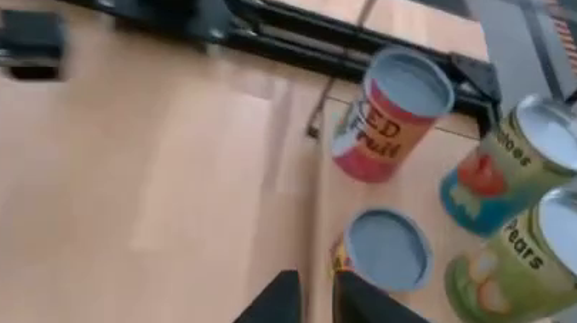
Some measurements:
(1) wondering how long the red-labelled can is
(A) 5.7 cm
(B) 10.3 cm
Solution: B
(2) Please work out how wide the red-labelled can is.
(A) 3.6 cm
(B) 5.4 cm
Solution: B
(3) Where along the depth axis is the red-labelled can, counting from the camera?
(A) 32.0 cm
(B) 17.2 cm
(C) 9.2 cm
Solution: A
